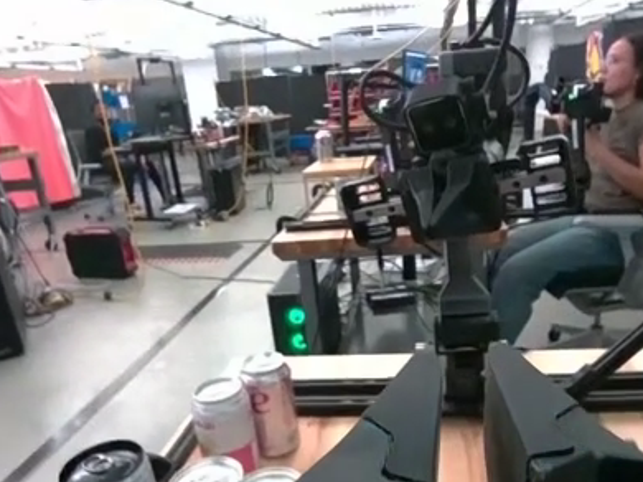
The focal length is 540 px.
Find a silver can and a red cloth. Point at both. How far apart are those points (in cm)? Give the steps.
Silver can: pixel (216, 471), depth: about 41.0 cm
Red cloth: pixel (9, 99), depth: about 460.7 cm
Gap in the image plane: about 364.1 cm
Depth gap = 460.7 - 41.0 = 419.7 cm
Total distance = sqrt(gap in the image plane^2 + depth gap^2) = sqrt(364.1^2 + 419.7^2) = 555.6 cm
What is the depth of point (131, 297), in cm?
399.6
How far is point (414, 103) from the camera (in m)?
0.43
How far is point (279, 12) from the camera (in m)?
5.05
